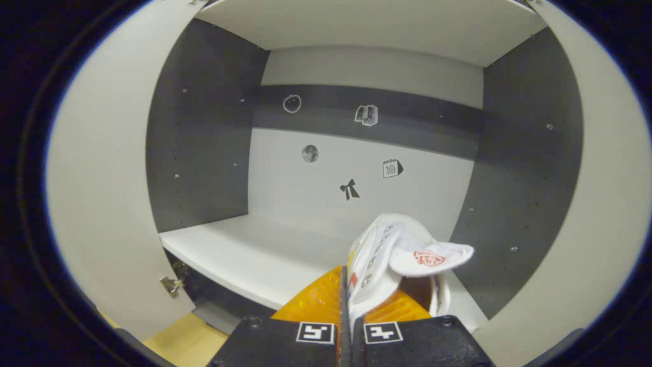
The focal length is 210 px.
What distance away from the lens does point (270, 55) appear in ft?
1.321

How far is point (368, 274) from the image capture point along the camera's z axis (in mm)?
111

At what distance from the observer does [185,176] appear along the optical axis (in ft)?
0.961

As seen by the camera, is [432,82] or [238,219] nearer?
[432,82]

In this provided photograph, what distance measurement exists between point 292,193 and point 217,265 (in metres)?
0.261

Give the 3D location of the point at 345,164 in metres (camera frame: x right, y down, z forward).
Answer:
(0.039, -0.044, 0.407)

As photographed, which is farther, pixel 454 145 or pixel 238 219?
pixel 238 219

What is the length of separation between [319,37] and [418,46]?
0.200 metres

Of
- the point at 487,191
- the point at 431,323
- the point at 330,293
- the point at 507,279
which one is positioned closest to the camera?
the point at 431,323

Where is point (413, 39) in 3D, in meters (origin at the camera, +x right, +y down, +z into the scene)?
(0.150, -0.305, 0.258)

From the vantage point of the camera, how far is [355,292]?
10.2 centimetres

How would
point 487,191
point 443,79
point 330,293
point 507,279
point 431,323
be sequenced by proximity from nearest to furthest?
point 431,323 < point 330,293 < point 507,279 < point 487,191 < point 443,79

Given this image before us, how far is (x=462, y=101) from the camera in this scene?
0.982 ft

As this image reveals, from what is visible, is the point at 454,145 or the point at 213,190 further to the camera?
the point at 213,190

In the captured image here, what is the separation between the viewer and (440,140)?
33.3 centimetres

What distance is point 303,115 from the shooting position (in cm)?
41.3

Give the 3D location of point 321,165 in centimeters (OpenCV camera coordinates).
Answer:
(-0.9, -4.2, 42.4)

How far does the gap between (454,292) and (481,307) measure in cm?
6.3

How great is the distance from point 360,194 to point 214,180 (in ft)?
0.994

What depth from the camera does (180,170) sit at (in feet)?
0.916

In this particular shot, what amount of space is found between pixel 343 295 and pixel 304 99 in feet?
1.361

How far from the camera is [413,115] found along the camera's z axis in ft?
1.121

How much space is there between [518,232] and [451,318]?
176 mm
